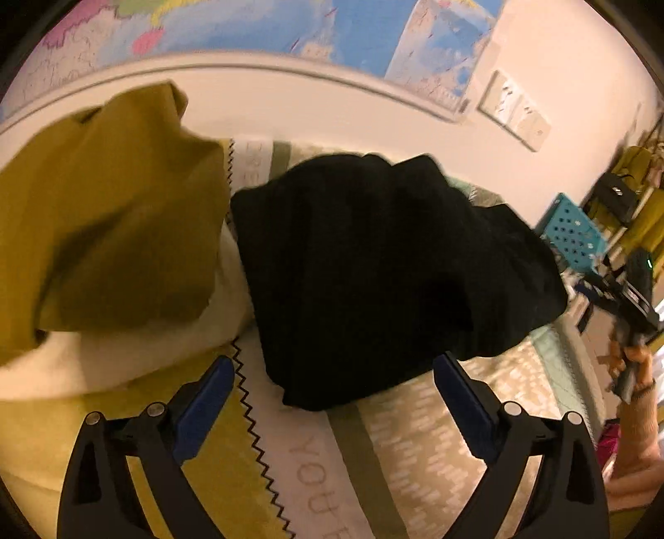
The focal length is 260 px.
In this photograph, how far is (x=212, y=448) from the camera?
116 mm

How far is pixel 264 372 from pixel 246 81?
0.908 ft

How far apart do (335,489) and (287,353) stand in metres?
0.093

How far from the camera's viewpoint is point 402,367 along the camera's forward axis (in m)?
0.157

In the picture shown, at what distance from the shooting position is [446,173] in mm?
388

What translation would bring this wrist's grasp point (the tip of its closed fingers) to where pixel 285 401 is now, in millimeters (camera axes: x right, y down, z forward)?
(-28, 37, 14)

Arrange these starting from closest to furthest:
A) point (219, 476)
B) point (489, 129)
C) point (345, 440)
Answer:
1. point (219, 476)
2. point (345, 440)
3. point (489, 129)

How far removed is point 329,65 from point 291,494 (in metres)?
0.370

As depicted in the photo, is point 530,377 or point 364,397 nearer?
point 364,397

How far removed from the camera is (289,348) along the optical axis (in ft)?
0.498

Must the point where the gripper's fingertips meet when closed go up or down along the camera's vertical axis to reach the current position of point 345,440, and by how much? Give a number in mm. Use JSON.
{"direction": "down", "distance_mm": 65}

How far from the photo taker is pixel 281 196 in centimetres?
19.9

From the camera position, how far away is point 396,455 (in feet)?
0.465

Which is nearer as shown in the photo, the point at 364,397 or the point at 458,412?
the point at 458,412

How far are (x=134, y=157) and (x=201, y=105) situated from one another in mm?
139

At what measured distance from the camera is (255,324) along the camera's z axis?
0.574ft

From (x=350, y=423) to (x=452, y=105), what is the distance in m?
0.401

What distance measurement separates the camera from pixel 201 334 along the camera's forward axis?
138 mm

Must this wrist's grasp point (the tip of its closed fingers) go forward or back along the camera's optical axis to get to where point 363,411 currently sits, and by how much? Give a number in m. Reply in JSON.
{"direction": "forward", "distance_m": 0.028}

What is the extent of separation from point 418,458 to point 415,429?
23 mm

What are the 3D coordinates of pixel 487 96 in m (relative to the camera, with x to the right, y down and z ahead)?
(0.242, -0.292, 0.262)

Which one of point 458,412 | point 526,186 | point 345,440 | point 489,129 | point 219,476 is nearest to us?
point 458,412

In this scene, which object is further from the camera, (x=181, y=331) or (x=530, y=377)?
(x=530, y=377)

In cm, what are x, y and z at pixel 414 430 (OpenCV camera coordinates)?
(5.9, 10.5, 15.7)

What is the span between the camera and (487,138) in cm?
34.0

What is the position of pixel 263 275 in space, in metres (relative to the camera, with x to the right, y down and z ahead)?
(-0.046, -0.006, 0.168)

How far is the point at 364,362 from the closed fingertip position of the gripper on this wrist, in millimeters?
33
